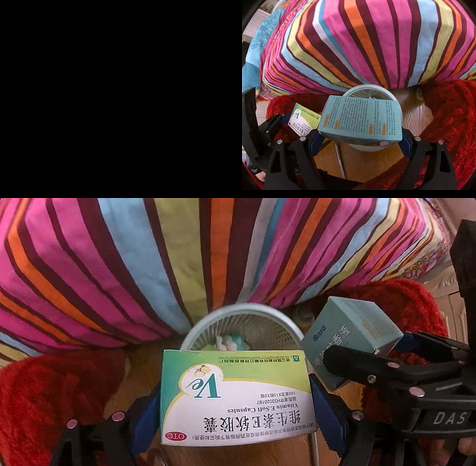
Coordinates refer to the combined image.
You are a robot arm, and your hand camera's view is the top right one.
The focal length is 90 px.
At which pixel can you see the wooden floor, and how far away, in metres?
[366, 161], 0.496 metres

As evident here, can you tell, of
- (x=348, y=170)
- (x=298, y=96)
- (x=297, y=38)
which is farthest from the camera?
(x=348, y=170)

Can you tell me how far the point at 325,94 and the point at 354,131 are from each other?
0.371 m

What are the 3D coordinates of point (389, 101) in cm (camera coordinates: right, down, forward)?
(3.2, 0.6, 9.6)

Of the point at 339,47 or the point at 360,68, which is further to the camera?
the point at 360,68

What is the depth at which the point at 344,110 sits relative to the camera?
0.092 meters

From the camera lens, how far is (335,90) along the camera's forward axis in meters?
0.348

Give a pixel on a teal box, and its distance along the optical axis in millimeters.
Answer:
[362, 118], 85 millimeters

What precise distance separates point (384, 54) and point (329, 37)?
0.331 feet

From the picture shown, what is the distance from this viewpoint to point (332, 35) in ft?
0.358

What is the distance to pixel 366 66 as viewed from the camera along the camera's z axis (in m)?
0.188

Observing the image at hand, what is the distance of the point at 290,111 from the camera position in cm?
23.1

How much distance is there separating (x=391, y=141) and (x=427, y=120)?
502mm

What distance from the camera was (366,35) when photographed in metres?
0.110

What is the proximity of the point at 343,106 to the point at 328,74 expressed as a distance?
158mm

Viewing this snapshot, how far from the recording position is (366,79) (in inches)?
9.70

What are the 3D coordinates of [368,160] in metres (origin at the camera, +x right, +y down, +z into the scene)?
(0.054, 0.430, 0.493)

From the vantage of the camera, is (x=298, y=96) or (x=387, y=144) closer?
(x=387, y=144)

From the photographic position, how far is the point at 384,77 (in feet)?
0.784
